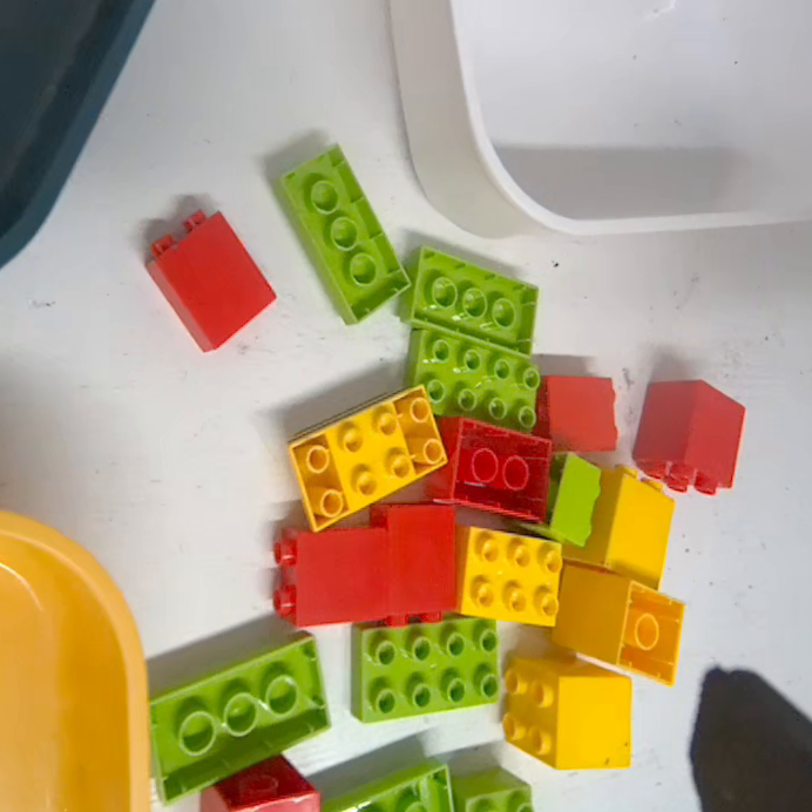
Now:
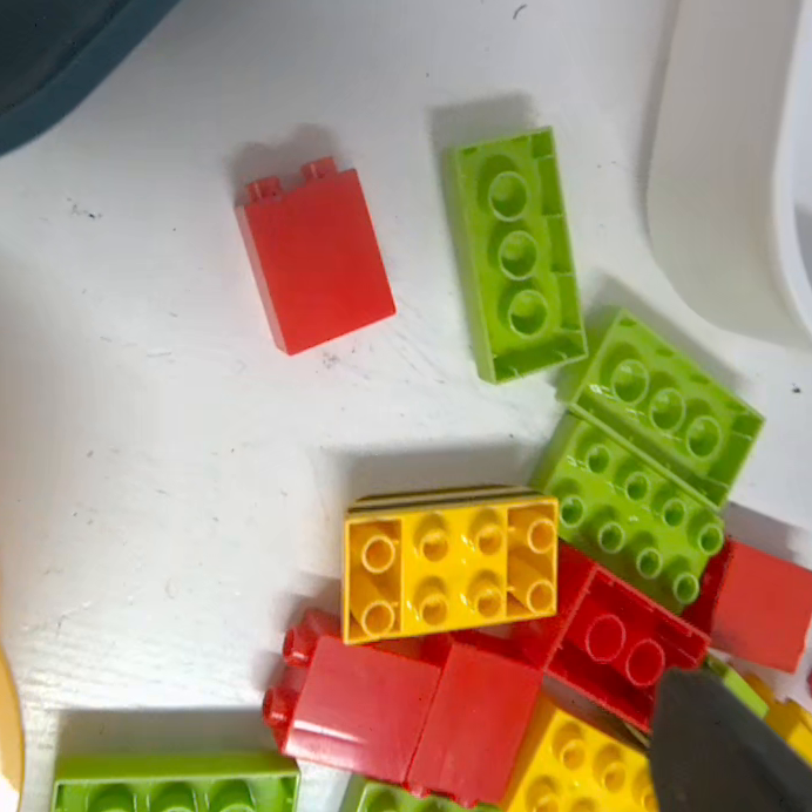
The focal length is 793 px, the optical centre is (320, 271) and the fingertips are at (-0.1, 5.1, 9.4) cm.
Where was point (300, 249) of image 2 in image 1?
[199, 278]
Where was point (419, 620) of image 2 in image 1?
[359, 496]
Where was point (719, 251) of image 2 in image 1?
[469, 189]
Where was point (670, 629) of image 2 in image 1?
[525, 445]
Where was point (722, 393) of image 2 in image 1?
[506, 281]
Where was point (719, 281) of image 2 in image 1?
[477, 208]
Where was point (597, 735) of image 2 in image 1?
[502, 534]
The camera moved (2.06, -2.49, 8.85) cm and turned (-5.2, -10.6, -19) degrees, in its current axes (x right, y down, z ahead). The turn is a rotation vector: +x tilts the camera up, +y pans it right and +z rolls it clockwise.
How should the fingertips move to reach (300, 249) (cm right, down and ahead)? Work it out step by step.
In image 1: (199, 278)
Lens distortion: small
Without the rotation = (199, 278) rotated by (5.2, 10.6, 19) degrees = (360, 192)
Shift in x = 360 − 300 = 60 px
Pixels from centre = 360 − 320 = 40 px
Depth = (focal length × move right − pixels from centre × move ahead) / shift = (793 × 2.06 − 40 × 8.85) / 60 = (1633.58 − 354) / 60 = 1279.58 / 60 = 21.3 cm
Right of the camera = (x − centre x) × depth / focal length = (300 − 320) × 21.3 / 793 = -0.5 cm
Down from the camera = (y − centre y) × depth / focal length = (249 − 271) × 21.3 / 793 = -0.6 cm
From the fingertips = (right, down, depth) − fingertips = (-0.5, -0.6, 21.3) − (-0.1, 5.1, 9.4) = (-0.4, -5.7, 11.9) cm
Would the fingertips close on that exact spot? no
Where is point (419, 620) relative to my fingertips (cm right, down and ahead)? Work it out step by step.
In image 1: (359, 496)
Lens distortion: small
Without the rotation = (359, 496) rotated by (5.2, 10.6, 19) degrees = (440, 449)
Shift in y = 449 − 620 = -171 px
Pixels from centre = 449 − 271 = 178 px
Depth = (focal length × move down − pixels from centre × move ahead) / shift = (793 × (-2.49) − 178 × 8.85) / (-171) = (-1974.57 − 1575.3) / (-171) = -3549.87 / (-171) = 20.8 cm
Right of the camera ≈ 2.6 cm
Down from the camera ≈ 8.6 cm
From the fingertips = (right, down, depth) − fingertips = (2.6, 8.6, 20.8) − (-0.1, 5.1, 9.4) = (2.7, 3.5, 11.4) cm
Would the fingertips close on that exact spot? no
